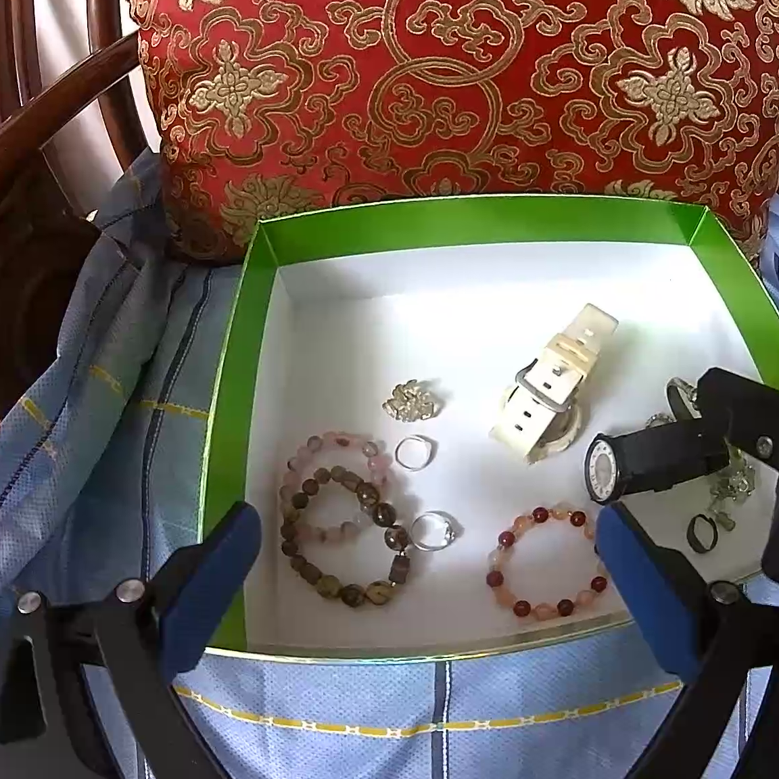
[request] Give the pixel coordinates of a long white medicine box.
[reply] long white medicine box not visible
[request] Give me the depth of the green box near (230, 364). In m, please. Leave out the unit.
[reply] 0.161
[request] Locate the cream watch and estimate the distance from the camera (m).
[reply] (552, 381), 0.163 m
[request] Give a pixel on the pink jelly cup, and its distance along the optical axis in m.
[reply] no pink jelly cup in this image
